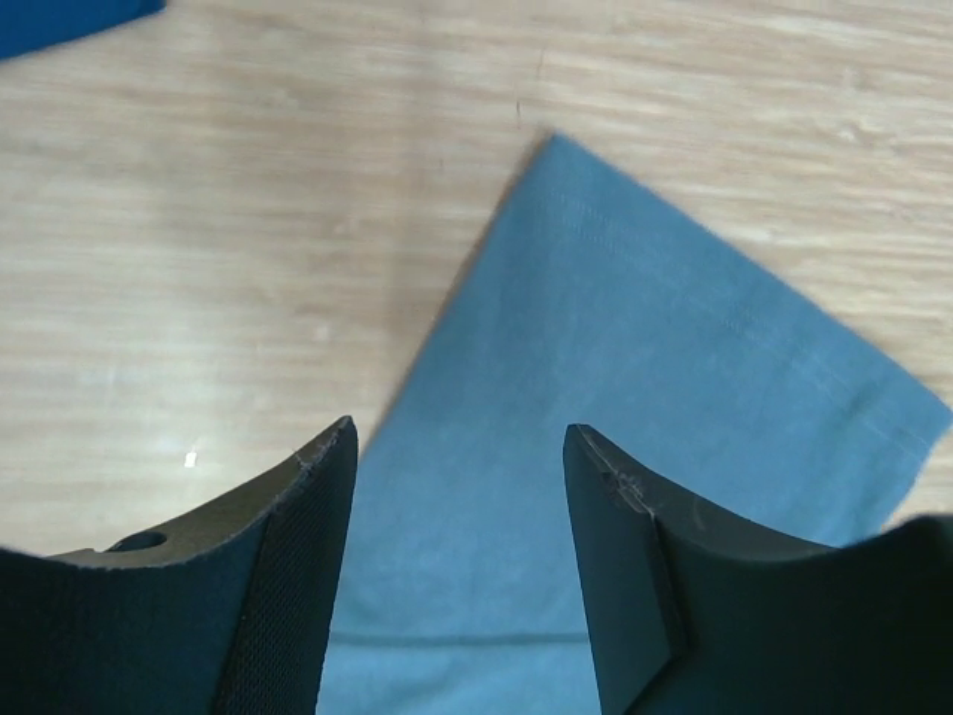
depth at the cloth at pixel (600, 312) - 20 centimetres
L/R of the cloth at pixel (600, 312) w.r.t. gripper - right
